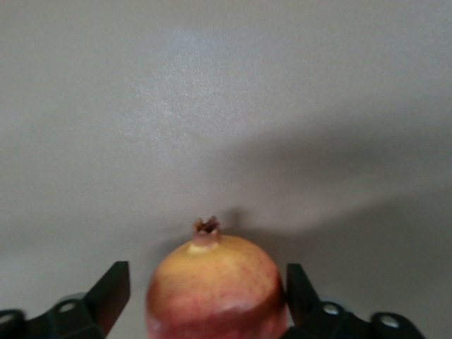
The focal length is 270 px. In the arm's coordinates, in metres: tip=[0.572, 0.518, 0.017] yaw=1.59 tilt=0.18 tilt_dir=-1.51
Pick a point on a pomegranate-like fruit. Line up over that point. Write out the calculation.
Pomegranate-like fruit: pixel (215, 289)
Spot straight below the gripper: (209, 270)
Error right in the picture: about 0.011 m
Error up in the picture: about 0.010 m, after correcting for the viewing angle (in raw pixels, the point is below the landing spot)
Picture right, in the arm's axes = (cos(yaw), sin(yaw)) = (cos(1.59), sin(1.59)) = (-0.019, 1.000)
Picture up, in the arm's axes = (-sin(yaw), cos(yaw)) = (-1.000, -0.019)
Move = error right * picture right + error up * picture up = 0.011 * (-0.019, 1.000) + 0.010 * (-1.000, -0.019) = (-0.010, 0.011) m
Goal = tip + move = (0.572, 0.518) + (-0.010, 0.011) = (0.562, 0.529) m
Distance to move = sqrt((-0.010)^2 + 0.011^2) = 0.015 m
Lined up before moving (within 0.02 m)? 0.015 < 0.02, so yes
